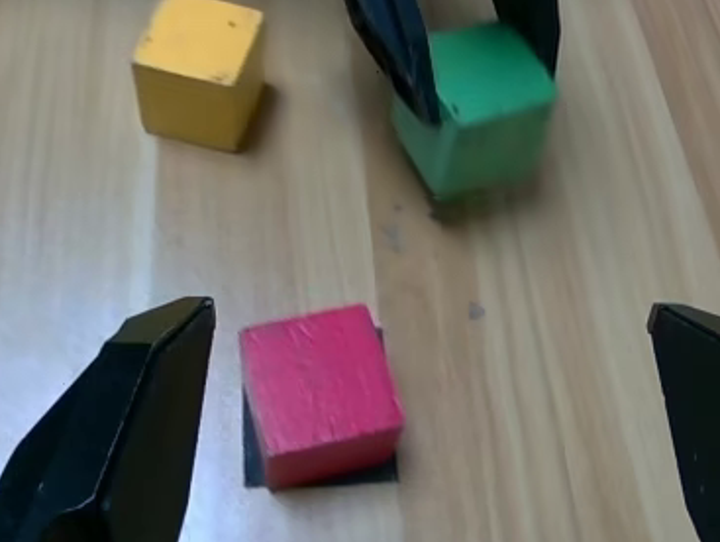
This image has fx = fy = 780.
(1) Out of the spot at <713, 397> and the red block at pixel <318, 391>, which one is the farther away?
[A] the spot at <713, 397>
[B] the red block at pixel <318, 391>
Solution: [B]
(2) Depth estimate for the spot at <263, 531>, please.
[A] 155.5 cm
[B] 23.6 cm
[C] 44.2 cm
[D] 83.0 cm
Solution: [B]
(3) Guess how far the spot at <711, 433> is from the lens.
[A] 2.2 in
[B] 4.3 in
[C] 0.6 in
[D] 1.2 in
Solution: [B]
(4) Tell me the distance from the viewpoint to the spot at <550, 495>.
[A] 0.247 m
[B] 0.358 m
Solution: [A]
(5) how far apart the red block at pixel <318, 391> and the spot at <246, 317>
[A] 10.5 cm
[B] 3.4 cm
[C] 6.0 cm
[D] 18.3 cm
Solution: [C]
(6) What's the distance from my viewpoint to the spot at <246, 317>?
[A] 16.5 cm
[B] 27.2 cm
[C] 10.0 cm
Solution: [B]
